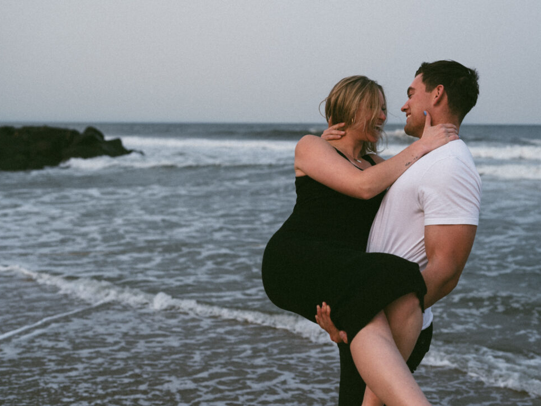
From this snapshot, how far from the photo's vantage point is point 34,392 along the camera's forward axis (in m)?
3.82

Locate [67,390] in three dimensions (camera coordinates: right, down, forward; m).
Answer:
(-1.36, 1.26, 3.87)

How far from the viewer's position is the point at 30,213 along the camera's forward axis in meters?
11.1

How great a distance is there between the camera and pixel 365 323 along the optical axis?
2030 mm

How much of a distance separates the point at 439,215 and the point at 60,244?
724 cm

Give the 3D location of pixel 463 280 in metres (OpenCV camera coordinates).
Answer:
(2.17, 0.87, 6.49)

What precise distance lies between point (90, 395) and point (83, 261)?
3.79m

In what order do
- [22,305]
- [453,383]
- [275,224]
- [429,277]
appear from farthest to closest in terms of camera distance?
[275,224] → [22,305] → [453,383] → [429,277]

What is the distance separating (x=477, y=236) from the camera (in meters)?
8.59

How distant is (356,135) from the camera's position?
2499mm

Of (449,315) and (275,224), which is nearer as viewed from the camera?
(449,315)

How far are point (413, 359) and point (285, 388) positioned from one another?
1.78 metres

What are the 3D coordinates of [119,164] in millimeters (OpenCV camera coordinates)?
(-6739, -1716, 25624)

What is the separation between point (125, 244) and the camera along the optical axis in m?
8.37

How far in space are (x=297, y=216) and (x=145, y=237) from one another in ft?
22.3

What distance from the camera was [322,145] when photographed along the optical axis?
7.76 feet

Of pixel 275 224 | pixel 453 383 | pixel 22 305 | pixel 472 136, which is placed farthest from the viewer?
pixel 472 136

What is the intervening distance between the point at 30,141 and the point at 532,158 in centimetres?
2260

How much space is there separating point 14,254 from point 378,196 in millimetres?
6537

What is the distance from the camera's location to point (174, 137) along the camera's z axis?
57.8m

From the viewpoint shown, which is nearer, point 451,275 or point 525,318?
point 451,275

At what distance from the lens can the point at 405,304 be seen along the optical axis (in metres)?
2.07

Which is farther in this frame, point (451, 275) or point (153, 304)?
point (153, 304)
